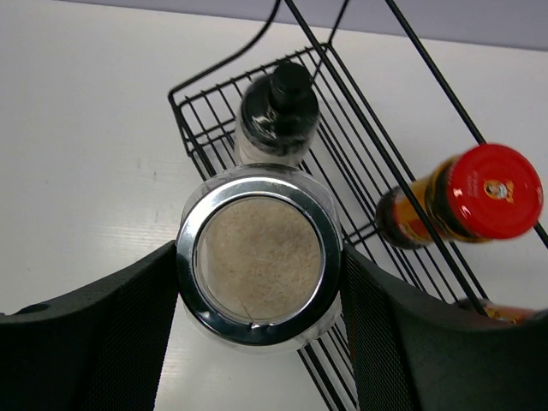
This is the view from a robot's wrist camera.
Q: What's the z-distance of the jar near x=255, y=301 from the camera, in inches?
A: 5.3 inches
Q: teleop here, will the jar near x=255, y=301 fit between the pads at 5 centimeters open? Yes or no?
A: no
